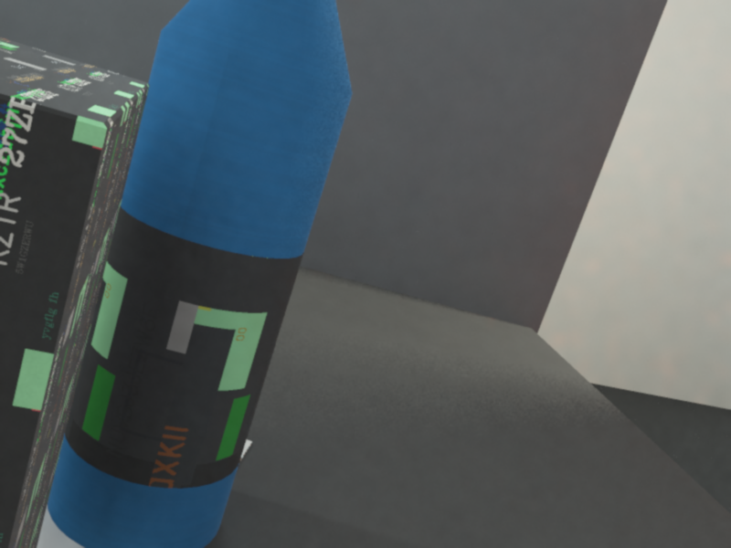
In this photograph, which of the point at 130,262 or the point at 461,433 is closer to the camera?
the point at 130,262

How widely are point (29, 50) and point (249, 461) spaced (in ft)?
0.96

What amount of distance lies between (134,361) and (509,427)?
425mm

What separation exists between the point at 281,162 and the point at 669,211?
3.47 m

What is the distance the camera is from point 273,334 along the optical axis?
13.56 inches

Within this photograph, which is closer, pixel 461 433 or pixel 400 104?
pixel 461 433

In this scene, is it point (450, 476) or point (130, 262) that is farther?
point (450, 476)

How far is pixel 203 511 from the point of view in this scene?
350mm

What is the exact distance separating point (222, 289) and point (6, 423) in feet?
0.55

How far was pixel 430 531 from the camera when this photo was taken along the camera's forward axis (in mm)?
449

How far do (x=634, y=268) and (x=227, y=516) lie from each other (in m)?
3.38

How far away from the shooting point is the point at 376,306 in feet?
3.00

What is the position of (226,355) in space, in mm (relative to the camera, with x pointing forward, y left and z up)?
(323, 62, -36)

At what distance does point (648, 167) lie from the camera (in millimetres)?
3323

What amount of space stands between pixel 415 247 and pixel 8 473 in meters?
0.88

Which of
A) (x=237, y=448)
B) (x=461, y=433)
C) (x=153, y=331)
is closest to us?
(x=153, y=331)

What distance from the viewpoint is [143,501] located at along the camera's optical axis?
0.33 m

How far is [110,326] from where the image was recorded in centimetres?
32.1

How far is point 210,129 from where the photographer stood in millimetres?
293

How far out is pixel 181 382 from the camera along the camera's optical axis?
31.8 centimetres

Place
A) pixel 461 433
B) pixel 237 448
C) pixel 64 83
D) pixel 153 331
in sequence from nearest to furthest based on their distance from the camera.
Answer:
1. pixel 64 83
2. pixel 153 331
3. pixel 237 448
4. pixel 461 433

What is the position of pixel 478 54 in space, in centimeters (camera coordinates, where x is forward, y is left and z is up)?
(95.1, -14.7, 28.7)

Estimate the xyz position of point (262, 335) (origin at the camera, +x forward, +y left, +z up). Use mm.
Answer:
(334, 47, -28)
